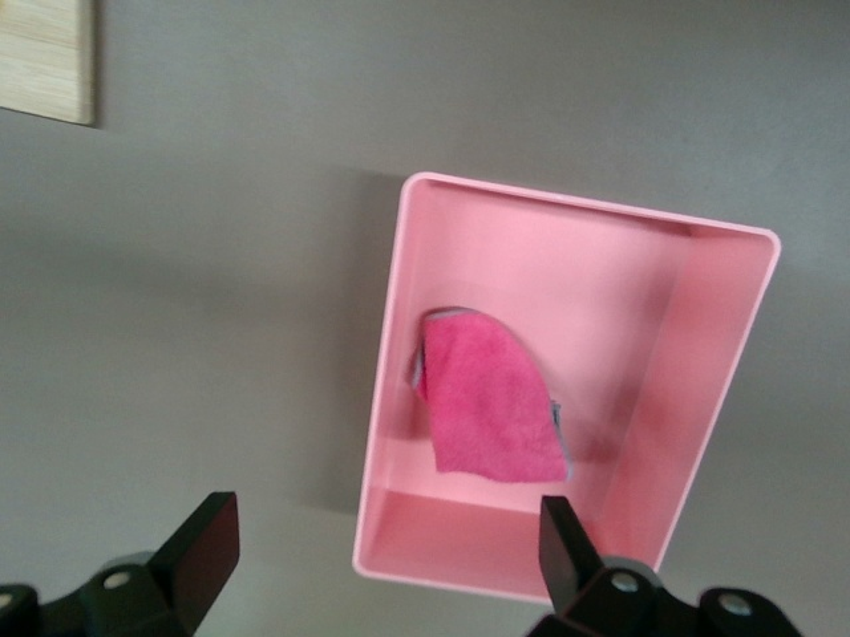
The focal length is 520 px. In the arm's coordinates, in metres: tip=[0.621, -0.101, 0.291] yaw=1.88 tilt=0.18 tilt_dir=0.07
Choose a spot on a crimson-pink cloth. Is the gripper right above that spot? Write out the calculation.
Crimson-pink cloth: at (480, 381)
Where the gripper would land: (427, 291)
Gap right in the image ≈ 0.045 m
Gap up in the image ≈ -0.067 m
Image right, in the arm's axes = (cos(yaw), sin(yaw)) = (cos(1.88), sin(1.88)) = (-0.304, 0.953)
Image up, in the arm's axes = (-sin(yaw), cos(yaw)) = (-0.953, -0.304)
Move = gap right · image right + gap up · image up = 0.045 · (-0.304, 0.953) + (-0.067) · (-0.953, -0.304) = (0.050, 0.063) m
New position = tip + move = (0.621, -0.101) + (0.050, 0.063) = (0.671, -0.038) m
Distance to move = √(0.050² + 0.063²) = 0.080 m
Lined up (within 0.02 m)? 0.080 ≥ 0.02, so no
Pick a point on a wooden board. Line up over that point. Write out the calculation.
Wooden board: at (45, 33)
Where the gripper would land: (427, 291)
Gap right in the image ≈ -0.279 m
Gap up in the image ≈ 0.199 m
Image right, in the arm's axes = (cos(yaw), sin(yaw)) = (cos(1.88), sin(1.88)) = (-0.304, 0.953)
Image up, in the arm's axes = (-sin(yaw), cos(yaw)) = (-0.953, -0.304)
Move = gap right · image right + gap up · image up = -0.279 · (-0.304, 0.953) + 0.199 · (-0.953, -0.304) = (-0.105, -0.326) m
New position = tip + move = (0.621, -0.101) + (-0.105, -0.326) = (0.516, -0.427) m
Distance to move = √((-0.105)² + (-0.326)²) = 0.342 m
Lined up before moving (within 0.02 m)? 0.342 ≥ 0.02, so no
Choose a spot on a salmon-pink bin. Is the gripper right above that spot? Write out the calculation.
Salmon-pink bin: at (630, 301)
Where the gripper would land: (427, 291)
Gap right in the image ≈ 0.174 m
Gap up in the image ≈ -0.008 m
Image right, in the arm's axes = (cos(yaw), sin(yaw)) = (cos(1.88), sin(1.88)) = (-0.304, 0.953)
Image up, in the arm's axes = (-sin(yaw), cos(yaw)) = (-0.953, -0.304)
Move = gap right · image right + gap up · image up = 0.174 · (-0.304, 0.953) + (-0.008) · (-0.953, -0.304) = (-0.045, 0.168) m
New position = tip + move = (0.621, -0.101) + (-0.045, 0.168) = (0.576, 0.067) m
Distance to move = √((-0.045)² + 0.168²) = 0.174 m
Lined up (within 0.02 m)? 0.174 ≥ 0.02, so no
